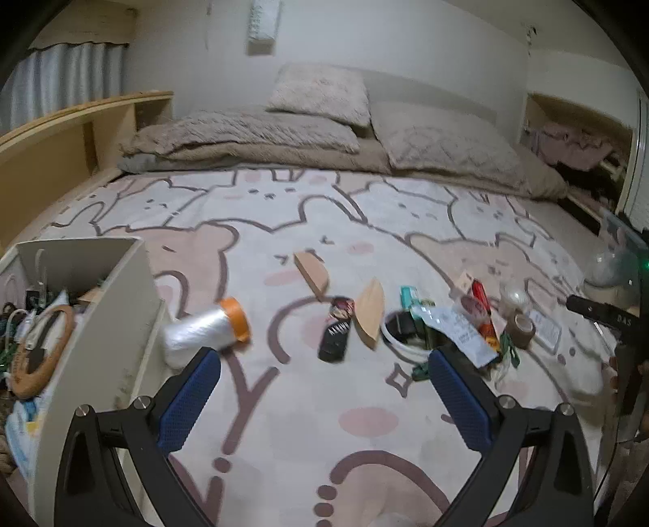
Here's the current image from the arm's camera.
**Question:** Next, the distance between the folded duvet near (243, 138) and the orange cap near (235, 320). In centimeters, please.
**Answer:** 65.9

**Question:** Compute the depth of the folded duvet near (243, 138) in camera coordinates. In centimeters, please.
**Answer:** 65.2

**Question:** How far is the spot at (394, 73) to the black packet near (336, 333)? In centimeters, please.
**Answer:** 122.1

